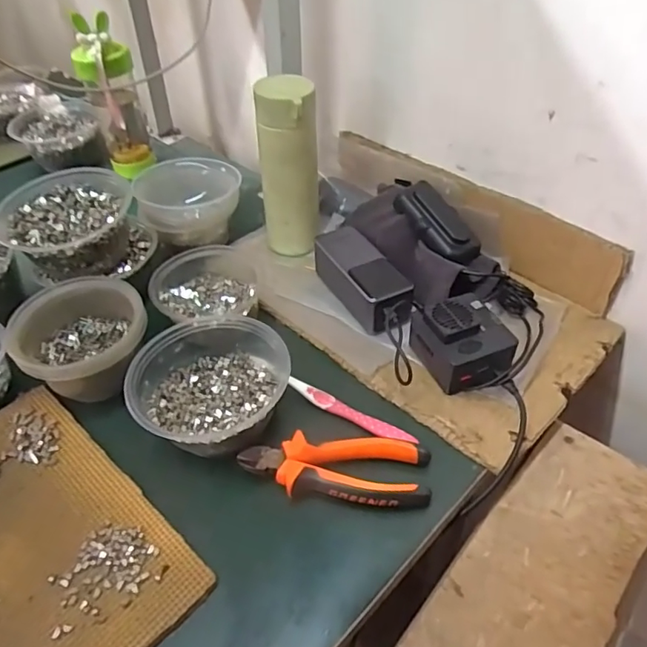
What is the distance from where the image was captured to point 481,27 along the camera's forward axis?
505 millimetres

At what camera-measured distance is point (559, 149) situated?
1.694 ft

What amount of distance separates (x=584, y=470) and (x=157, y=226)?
51.2 centimetres

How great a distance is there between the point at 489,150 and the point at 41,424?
523 mm

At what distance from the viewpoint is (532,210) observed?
56.9cm

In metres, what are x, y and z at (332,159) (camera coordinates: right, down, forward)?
(0.012, -0.229, 0.748)

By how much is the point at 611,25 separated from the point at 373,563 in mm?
459

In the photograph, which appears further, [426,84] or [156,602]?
[426,84]

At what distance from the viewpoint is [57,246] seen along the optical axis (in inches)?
20.14

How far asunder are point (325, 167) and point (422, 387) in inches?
15.17

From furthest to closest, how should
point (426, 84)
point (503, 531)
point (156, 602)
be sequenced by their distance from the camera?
point (426, 84), point (503, 531), point (156, 602)

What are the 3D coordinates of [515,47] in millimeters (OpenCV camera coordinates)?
(178, -256, 495)

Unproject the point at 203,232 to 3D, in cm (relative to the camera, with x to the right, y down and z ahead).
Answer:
(-14.0, -10.6, 62.8)

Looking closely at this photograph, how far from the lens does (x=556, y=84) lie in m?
0.49

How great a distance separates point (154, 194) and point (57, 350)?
20.9cm

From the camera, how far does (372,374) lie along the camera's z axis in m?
0.52

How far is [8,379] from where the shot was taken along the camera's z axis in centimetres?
51.2

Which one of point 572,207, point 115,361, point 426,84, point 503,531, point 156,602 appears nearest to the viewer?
point 156,602

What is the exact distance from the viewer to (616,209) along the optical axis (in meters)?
0.50

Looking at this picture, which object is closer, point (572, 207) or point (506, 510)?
point (506, 510)

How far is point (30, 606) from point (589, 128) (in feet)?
1.94

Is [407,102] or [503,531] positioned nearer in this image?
[503,531]

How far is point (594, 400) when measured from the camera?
643 millimetres
